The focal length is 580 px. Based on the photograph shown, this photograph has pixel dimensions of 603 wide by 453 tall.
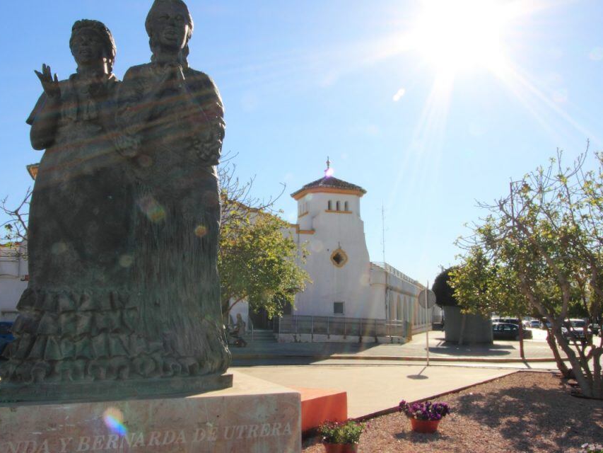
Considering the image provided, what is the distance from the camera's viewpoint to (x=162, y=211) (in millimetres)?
3530

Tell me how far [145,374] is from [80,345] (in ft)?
1.28

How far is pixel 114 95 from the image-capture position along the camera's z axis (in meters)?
3.67

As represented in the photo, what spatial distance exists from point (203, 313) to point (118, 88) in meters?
1.56

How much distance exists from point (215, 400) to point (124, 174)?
1.49 metres

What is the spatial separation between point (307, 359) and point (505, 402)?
1048 cm

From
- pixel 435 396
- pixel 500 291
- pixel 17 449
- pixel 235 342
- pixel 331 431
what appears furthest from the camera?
pixel 235 342

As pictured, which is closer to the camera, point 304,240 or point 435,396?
point 435,396

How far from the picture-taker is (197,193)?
3.63 metres

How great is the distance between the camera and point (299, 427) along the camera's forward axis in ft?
10.3

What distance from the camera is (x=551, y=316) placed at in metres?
11.2

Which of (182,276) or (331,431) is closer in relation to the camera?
(182,276)

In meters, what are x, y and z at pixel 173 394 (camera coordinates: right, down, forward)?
(-0.68, 0.90, 3.06)

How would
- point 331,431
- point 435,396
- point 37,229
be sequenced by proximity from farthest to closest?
point 435,396
point 331,431
point 37,229

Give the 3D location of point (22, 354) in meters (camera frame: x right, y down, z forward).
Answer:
(-1.49, 0.68, 3.04)

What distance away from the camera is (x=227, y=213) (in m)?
17.4

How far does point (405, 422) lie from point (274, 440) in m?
4.65

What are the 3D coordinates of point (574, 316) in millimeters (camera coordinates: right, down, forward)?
(29235, 9599, 62921)

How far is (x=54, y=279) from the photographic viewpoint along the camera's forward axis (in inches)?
130

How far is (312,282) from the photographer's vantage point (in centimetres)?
3092

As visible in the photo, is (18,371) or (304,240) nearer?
(18,371)

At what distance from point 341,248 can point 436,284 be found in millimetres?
5781

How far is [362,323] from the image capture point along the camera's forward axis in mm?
28745
